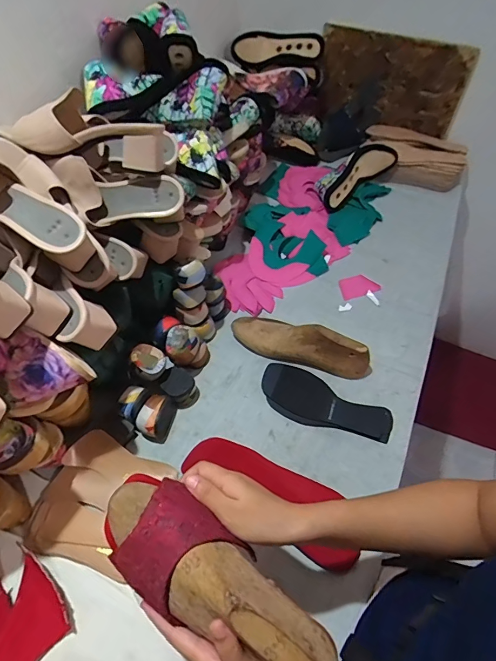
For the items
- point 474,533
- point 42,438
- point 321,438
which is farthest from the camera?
point 321,438

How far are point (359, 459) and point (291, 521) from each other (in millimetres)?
270

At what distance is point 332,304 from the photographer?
804 millimetres

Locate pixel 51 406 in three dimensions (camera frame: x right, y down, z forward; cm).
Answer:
(-25.7, 9.9, 52.8)

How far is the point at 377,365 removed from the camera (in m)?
0.709

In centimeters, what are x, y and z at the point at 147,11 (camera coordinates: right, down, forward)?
(-17.4, -55.3, 70.1)

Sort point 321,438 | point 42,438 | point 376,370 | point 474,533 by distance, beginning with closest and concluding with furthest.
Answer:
point 474,533
point 42,438
point 321,438
point 376,370

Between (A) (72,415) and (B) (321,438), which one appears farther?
(B) (321,438)

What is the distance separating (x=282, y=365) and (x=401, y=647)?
1.363 feet

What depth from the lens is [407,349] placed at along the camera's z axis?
721mm

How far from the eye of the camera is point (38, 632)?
18.62 inches

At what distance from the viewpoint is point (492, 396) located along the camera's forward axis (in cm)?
163.8

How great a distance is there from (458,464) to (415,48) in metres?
1.261

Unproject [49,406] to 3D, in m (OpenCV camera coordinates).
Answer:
(-0.252, 0.096, 0.513)

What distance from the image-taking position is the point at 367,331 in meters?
0.758

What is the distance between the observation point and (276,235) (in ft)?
2.890

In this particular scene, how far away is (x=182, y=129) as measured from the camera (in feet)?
2.463

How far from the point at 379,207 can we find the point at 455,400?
1.059 metres

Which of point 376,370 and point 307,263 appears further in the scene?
point 307,263

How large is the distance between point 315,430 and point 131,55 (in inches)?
27.31

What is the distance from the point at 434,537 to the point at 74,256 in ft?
1.656

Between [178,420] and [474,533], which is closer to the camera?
[474,533]

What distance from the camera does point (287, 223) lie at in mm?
898
